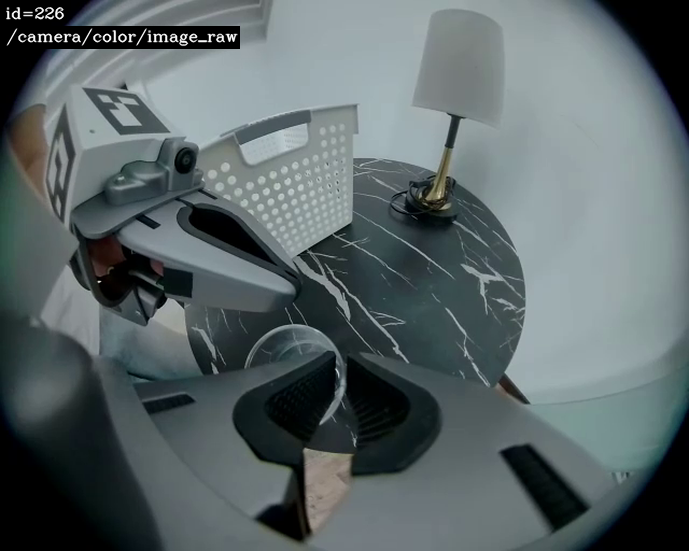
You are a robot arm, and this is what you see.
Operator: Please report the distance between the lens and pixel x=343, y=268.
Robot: 10.6in
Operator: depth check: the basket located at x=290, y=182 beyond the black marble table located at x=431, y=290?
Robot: no
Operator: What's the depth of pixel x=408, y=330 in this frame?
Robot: 8.1in
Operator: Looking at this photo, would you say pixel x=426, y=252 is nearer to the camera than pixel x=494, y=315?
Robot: no
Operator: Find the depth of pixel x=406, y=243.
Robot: 11.4in
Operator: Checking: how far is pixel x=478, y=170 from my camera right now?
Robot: 13.3in
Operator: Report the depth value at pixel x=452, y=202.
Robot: 12.6in
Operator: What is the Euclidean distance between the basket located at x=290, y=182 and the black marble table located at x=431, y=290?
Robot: 10.0in
